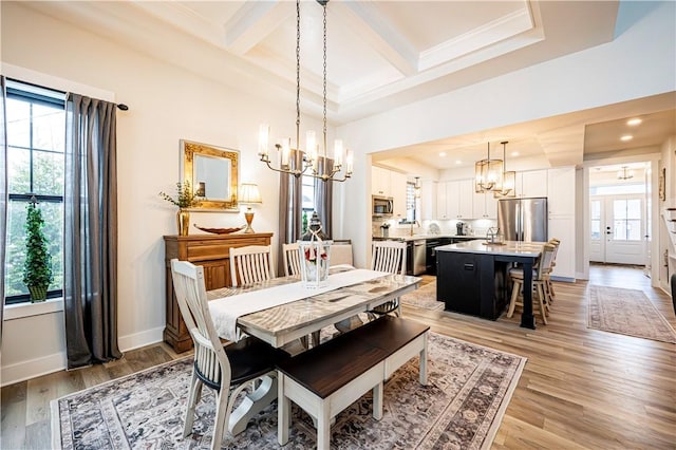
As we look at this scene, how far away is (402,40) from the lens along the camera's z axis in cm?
297

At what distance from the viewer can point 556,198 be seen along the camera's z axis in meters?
6.12

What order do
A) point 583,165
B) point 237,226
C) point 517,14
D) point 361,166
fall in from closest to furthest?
point 517,14
point 237,226
point 361,166
point 583,165

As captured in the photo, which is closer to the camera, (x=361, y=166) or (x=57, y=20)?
(x=57, y=20)

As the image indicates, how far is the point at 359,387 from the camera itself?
5.26ft

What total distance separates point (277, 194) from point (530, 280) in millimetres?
3501

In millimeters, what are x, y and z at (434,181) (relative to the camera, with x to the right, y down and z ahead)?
(2807, -1273, 8062)

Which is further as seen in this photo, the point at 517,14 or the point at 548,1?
the point at 517,14

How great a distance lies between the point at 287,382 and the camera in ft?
5.16

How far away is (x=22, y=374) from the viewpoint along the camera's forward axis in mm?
2250

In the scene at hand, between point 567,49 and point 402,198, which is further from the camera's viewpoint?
point 402,198

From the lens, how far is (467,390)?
6.95ft

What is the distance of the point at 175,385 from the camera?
2180mm

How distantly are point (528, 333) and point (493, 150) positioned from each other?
4.35 metres

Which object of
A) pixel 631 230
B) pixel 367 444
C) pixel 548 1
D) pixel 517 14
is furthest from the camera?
pixel 631 230

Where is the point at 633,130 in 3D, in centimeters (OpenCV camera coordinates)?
(494, -158, 464)

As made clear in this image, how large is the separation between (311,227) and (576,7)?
2775 mm

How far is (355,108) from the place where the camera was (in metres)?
4.25

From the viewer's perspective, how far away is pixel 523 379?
7.41 feet

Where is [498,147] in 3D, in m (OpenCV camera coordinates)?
(3.40, -1.65, 5.89)

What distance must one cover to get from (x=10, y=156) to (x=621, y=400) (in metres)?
5.10

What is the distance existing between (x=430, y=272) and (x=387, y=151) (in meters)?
3.74

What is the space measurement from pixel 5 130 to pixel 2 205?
57 cm
